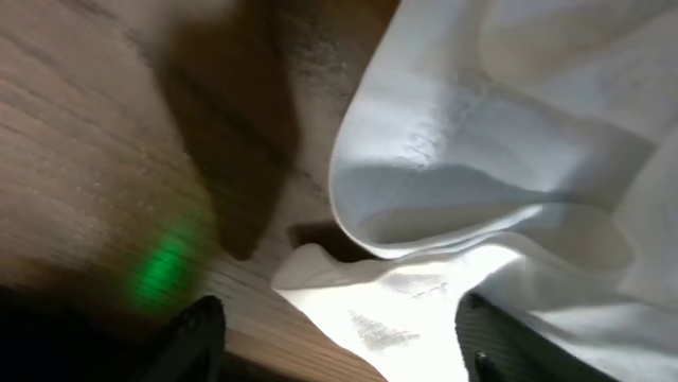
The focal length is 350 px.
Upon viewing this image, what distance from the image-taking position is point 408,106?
60mm

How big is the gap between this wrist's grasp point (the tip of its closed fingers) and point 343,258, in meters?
0.02

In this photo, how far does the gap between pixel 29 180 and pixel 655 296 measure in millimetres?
152

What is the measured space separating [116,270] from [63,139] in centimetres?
5.0

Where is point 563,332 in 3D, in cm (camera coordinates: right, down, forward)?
(6.1, 3.9, 9.3)

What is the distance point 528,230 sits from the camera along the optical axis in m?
0.07

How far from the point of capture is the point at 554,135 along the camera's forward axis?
6.2 cm

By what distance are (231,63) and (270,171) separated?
23mm

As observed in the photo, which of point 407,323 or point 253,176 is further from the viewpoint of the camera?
point 407,323

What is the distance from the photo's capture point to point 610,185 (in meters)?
0.07

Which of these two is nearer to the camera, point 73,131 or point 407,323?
point 73,131

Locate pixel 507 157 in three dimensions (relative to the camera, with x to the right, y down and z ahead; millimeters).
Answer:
(32, -7, 66)

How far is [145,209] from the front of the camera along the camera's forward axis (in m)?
0.08

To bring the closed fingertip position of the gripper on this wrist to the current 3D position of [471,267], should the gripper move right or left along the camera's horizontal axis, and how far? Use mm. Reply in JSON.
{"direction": "right", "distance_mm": 32}

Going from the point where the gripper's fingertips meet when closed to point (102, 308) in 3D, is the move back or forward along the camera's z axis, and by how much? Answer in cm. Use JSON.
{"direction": "forward", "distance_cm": 2.6}

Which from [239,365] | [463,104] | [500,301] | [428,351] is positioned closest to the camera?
[463,104]

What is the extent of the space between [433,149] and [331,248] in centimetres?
3.9

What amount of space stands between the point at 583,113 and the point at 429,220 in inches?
1.38

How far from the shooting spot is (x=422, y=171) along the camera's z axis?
0.07 meters

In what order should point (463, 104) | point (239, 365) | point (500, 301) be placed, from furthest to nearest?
point (239, 365), point (500, 301), point (463, 104)

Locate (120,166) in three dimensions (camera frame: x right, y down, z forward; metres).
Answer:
(-0.047, -0.006, 0.073)

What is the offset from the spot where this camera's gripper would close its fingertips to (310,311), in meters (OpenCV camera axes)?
(-0.008, 0.001, 0.005)

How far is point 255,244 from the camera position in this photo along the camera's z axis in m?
0.09

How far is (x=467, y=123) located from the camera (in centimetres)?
6.2

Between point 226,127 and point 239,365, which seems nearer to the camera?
point 226,127

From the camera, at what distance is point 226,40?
0.05 meters
